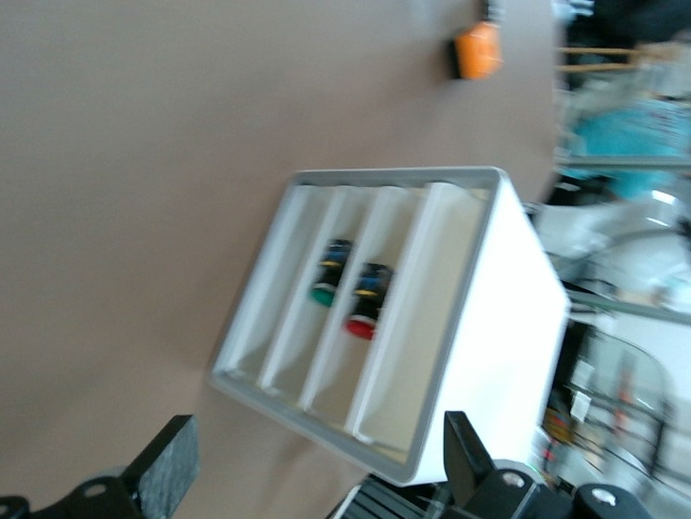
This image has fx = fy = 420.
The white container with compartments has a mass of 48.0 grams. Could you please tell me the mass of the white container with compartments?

The white container with compartments has a mass of 48.0 grams.

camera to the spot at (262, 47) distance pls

~49.9 centimetres.

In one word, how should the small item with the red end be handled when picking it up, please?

Gently

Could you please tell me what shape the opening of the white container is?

The opening of the white container is roughly rectangular.

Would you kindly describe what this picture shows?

A white compartmented container holding two small dark items with coloured ends sits on a brownish surface, with black gripper parts at the bottom and a cluttered background on the right.

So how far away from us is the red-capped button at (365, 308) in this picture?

~44.0 centimetres.

